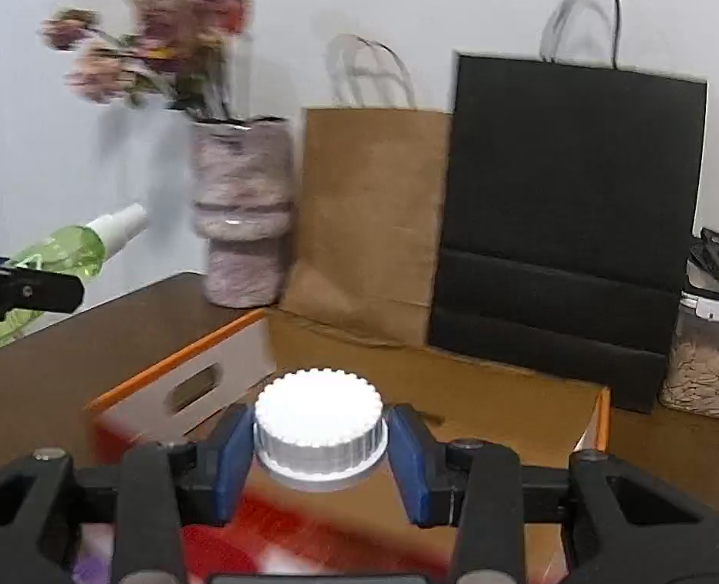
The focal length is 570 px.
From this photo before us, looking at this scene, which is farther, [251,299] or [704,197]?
[251,299]

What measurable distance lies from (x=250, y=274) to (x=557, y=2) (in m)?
0.502

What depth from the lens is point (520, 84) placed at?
508mm

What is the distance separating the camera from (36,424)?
456 millimetres

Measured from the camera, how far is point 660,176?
18.31 inches

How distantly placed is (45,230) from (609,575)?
1.256m

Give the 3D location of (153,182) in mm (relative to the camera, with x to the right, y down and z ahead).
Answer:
(-340, -182, 899)

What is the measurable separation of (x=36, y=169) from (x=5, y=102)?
0.191m

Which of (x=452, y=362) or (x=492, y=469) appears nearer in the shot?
(x=492, y=469)

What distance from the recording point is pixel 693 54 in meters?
0.502

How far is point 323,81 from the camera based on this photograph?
2.324ft

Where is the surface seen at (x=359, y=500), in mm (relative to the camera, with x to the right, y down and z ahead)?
(1, 152, 400)

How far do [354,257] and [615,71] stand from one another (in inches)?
14.30

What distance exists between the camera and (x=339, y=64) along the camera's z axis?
27.19 inches

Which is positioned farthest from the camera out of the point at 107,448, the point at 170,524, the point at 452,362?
the point at 452,362

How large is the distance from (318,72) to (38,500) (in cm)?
71.1

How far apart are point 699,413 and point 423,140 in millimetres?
421

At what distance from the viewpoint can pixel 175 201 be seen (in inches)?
35.00

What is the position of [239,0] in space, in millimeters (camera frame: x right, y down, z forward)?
(-120, -300, 527)

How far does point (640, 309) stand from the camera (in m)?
0.506

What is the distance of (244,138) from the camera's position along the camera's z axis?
0.657 meters

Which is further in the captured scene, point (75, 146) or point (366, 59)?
point (75, 146)

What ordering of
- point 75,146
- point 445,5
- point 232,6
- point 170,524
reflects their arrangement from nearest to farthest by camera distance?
1. point 170,524
2. point 232,6
3. point 445,5
4. point 75,146
